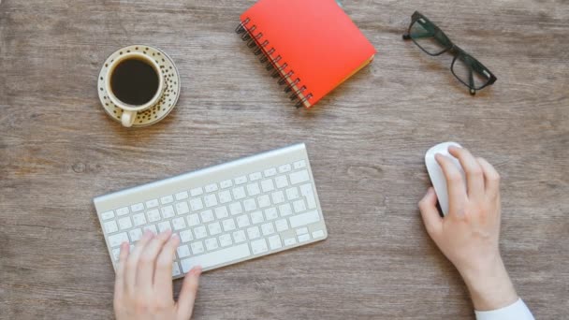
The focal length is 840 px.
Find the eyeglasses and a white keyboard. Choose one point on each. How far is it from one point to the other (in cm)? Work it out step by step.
Eyeglasses: at (444, 45), depth ≈ 110.0 cm
White keyboard: at (222, 210), depth ≈ 108.3 cm
Offset across the image ≈ 36.3 cm
Depth offset = 110.0 - 108.3 = 1.7 cm
Total distance = sqrt(offset across the image^2 + depth offset^2) = sqrt(36.3^2 + 1.7^2) = 36.3 cm
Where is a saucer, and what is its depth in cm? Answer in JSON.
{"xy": [167, 88], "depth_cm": 107.8}
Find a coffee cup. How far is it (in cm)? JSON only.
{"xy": [134, 84], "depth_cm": 105.7}
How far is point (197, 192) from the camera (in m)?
1.080
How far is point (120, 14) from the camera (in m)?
1.090
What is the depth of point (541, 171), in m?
1.110
